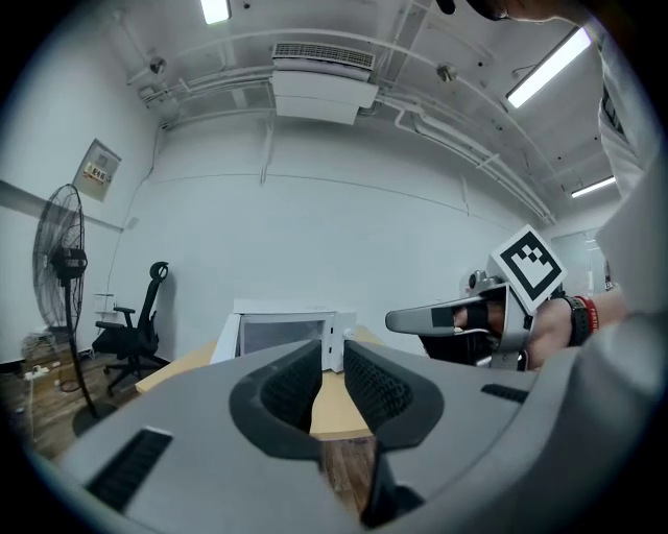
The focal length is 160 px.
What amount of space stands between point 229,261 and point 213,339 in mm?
792

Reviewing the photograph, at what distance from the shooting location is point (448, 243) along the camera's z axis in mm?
1769

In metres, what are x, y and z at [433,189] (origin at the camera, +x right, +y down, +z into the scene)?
(1.394, -1.035, 1.851)

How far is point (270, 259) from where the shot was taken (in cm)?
141.8

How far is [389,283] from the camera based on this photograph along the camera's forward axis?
5.152ft

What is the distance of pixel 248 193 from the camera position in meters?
1.455

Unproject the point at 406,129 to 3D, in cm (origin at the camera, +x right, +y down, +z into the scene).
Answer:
(90.5, -164.9, 148.8)

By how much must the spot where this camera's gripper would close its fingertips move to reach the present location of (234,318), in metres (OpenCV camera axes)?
(-0.285, 0.101, 0.281)

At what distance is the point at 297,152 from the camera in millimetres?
1602

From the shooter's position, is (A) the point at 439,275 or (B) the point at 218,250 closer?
(B) the point at 218,250

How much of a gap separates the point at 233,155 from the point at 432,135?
246.0 cm

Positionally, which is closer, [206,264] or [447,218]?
[206,264]

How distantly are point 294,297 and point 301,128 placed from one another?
2.079m

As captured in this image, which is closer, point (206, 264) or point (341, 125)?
point (206, 264)

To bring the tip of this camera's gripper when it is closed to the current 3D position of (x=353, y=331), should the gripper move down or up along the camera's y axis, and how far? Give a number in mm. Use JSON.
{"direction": "down", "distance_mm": 217}

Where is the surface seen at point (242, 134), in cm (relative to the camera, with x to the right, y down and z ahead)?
(-114.1, -165.5, 150.7)

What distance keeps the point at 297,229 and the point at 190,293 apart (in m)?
1.271

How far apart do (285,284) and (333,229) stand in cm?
69.8

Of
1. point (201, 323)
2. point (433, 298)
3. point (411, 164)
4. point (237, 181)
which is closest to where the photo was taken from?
point (201, 323)

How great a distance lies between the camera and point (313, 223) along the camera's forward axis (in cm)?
152.1

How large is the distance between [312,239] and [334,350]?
111.0 centimetres

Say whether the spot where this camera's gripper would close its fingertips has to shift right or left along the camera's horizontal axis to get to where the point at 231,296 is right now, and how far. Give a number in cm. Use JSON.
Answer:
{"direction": "left", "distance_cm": 95.8}

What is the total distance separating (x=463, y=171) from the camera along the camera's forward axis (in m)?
2.056

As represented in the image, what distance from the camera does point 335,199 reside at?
159.0 cm

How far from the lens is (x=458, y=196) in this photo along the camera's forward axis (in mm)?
1932

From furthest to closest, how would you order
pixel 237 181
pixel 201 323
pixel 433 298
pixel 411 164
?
pixel 411 164 > pixel 433 298 > pixel 237 181 > pixel 201 323

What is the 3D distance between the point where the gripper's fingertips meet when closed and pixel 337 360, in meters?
0.561
